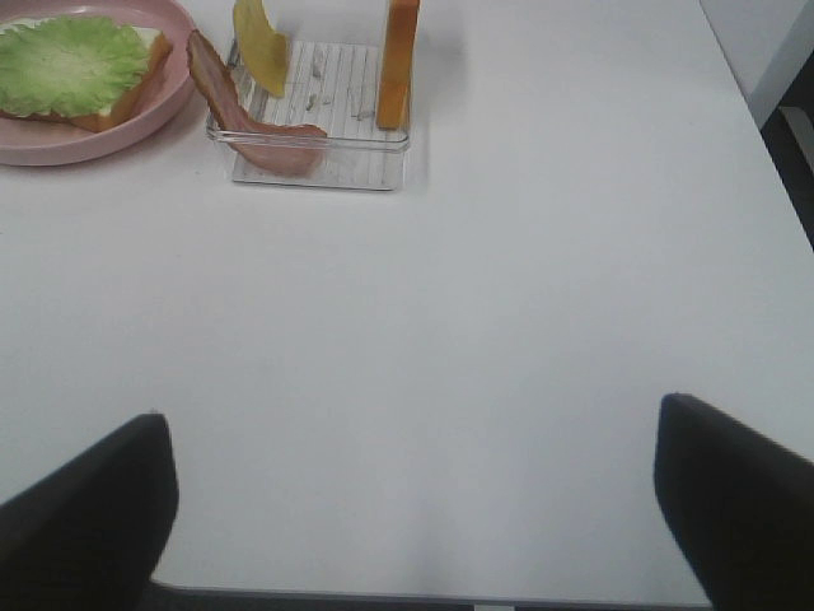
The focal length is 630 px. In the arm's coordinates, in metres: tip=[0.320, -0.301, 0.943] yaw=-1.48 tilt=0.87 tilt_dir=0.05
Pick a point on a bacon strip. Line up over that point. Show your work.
Bacon strip: at (284, 159)
Going straight down, the gripper lands at: (373, 562)
Offset right in the image ≈ -0.066 m
Offset up in the image ≈ 0.253 m
Image right, in the arm's axes = (cos(yaw), sin(yaw)) = (cos(-1.48), sin(-1.48)) = (0.091, -0.996)
Image up, in the arm's axes = (-sin(yaw), cos(yaw)) = (0.996, 0.091)
Move = offset right × image right + offset up × image up = -0.066 × (0.091, -0.996) + 0.253 × (0.996, 0.091) = (0.246, 0.089) m
Target = tip + move = (0.320, -0.301) + (0.246, 0.089) = (0.566, -0.212) m
Length of the move = √(0.246² + 0.089²) = 0.262 m
Lined up already (within 0.02 m)? 0.262 ≥ 0.02, so no
